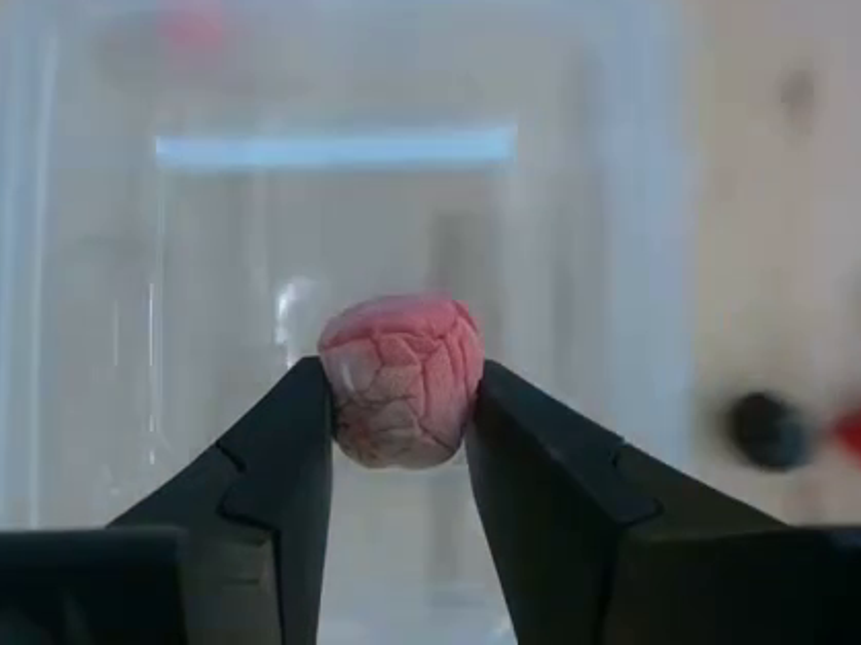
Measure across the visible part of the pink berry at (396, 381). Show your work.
Physical size ≈ 2.1 cm
Edge pixels: (329, 381), (479, 381)
Apparent size = 479 − 329 = 150 px
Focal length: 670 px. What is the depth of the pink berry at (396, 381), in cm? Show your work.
Distance = focal length × physical size ÷ apparent size = 670 × 2.1 ÷ 150 = 9.4 cm
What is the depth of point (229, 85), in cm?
23.1
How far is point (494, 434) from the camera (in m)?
0.090
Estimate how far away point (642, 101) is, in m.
0.231
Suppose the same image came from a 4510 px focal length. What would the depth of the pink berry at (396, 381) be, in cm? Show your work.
Distance = focal length × physical size ÷ apparent size = 4510 × 2.1 ÷ 150 = 63.1 cm
